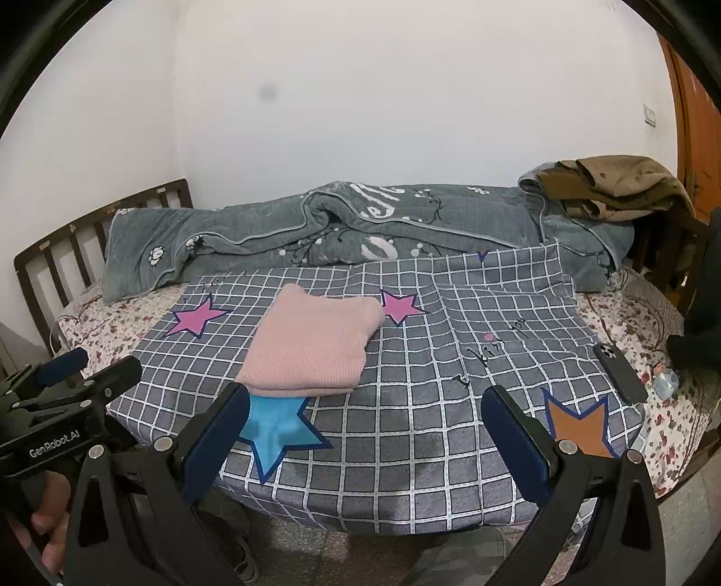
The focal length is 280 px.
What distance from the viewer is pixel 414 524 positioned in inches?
9.63

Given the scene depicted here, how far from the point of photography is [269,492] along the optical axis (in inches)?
11.09

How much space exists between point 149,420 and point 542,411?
24.64 inches

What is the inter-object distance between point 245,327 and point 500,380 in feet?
1.590

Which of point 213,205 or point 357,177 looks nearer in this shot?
point 357,177

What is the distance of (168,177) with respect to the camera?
39.13 inches

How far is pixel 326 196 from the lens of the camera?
70.8cm

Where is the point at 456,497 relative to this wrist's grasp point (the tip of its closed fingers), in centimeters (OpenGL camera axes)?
(10.2, -18.1, -12.3)

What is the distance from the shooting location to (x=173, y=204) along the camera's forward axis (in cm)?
107.2

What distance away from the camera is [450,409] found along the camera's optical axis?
33.6cm

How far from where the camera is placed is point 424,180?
3.133 feet

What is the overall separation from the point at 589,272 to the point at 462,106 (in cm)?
72.8

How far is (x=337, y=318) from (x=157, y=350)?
404 millimetres

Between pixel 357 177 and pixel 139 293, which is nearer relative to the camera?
pixel 139 293

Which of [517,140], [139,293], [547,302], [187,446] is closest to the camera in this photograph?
[187,446]

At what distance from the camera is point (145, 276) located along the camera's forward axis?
720mm

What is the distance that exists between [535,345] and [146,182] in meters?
1.503

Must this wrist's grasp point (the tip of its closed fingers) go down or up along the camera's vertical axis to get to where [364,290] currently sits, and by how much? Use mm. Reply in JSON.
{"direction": "up", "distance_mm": 74}

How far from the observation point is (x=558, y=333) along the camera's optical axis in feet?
1.476

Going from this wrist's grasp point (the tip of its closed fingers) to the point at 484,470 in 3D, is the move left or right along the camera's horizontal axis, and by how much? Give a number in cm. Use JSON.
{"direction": "right", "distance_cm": 13.9}

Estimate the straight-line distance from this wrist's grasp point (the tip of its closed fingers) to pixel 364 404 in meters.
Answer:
0.246

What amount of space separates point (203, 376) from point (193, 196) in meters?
1.179

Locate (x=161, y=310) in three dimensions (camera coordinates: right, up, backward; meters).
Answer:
(-0.572, -0.008, -0.626)

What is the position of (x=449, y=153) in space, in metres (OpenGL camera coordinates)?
(0.309, 0.572, -0.884)

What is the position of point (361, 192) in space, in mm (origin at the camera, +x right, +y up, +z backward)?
(-15, 360, -819)

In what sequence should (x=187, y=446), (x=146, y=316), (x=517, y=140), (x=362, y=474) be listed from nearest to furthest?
1. (x=187, y=446)
2. (x=362, y=474)
3. (x=146, y=316)
4. (x=517, y=140)

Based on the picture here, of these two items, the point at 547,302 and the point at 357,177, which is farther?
the point at 357,177
